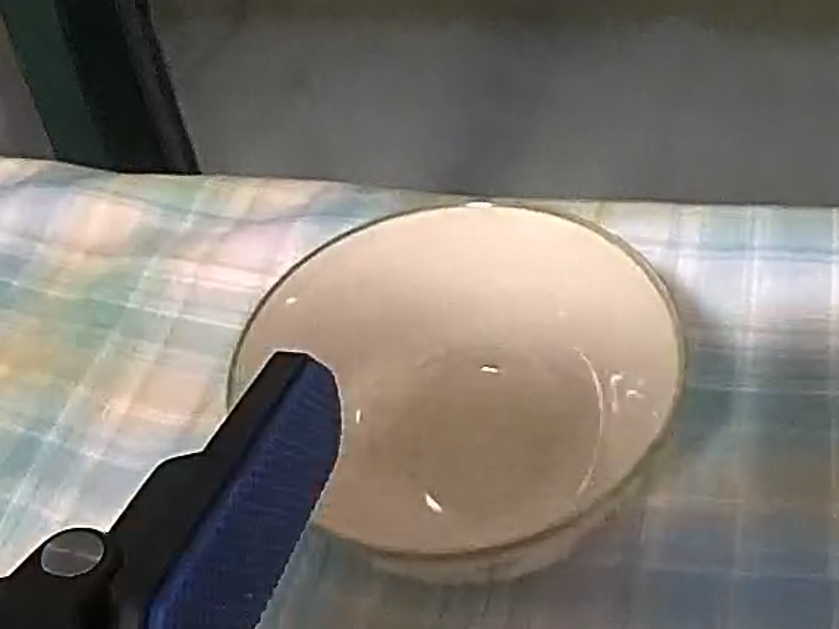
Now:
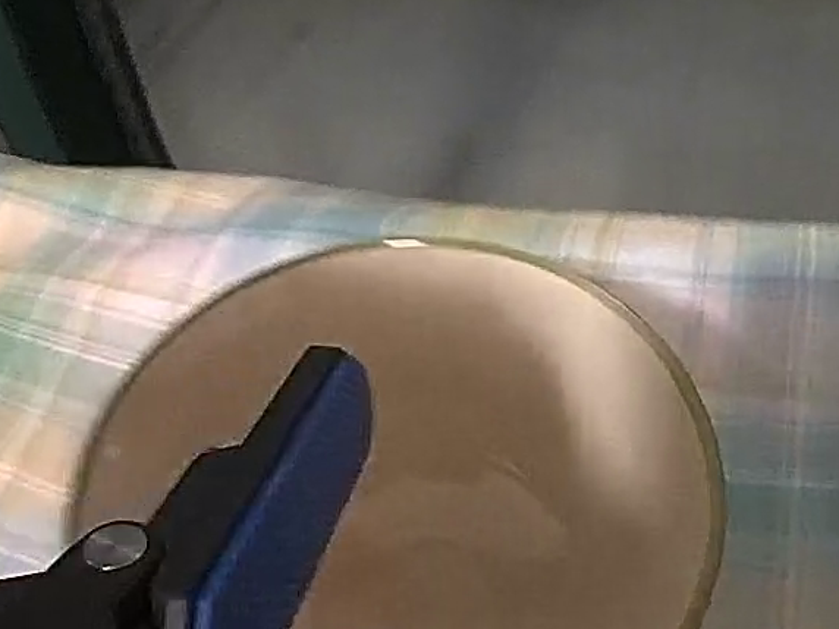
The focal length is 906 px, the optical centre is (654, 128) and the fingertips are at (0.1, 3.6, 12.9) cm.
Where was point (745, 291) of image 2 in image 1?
[707, 254]
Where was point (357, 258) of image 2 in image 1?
[416, 220]
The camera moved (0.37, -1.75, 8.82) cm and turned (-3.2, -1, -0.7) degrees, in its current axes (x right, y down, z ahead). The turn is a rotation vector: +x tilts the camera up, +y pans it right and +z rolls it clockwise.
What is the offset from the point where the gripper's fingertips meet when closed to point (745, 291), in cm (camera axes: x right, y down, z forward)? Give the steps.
Match in image 1: (707, 254)
Lens distortion: small
With the camera's turn undone = (707, 254) rotated by (3.2, 1, 0.7) degrees = (721, 204)
Shift in y = 204 - 291 = -87 px
Pixels from centre = 204 - 128 = 76 px
Depth = (focal length * move down - pixels from centre * move ahead) / shift = (906 * (-1.75) - 76 * 8.82) / (-87) = (-1585.5 - 670.32) / (-87) = -2255.82 / (-87) = 25.9 cm
Right of the camera = (x - centre x) * depth / focal length = (745 - 654) * 25.9 / 906 = 2.6 cm
Down from the camera = (y - centre y) * depth / focal length = (291 - 128) * 25.9 / 906 = 4.7 cm
From the fingertips = (right, down, depth) - fingertips = (2.6, 4.7, 25.9) - (0.1, 3.6, 12.9) = (2.5, 1.1, 13.0) cm
Between the fingers? no
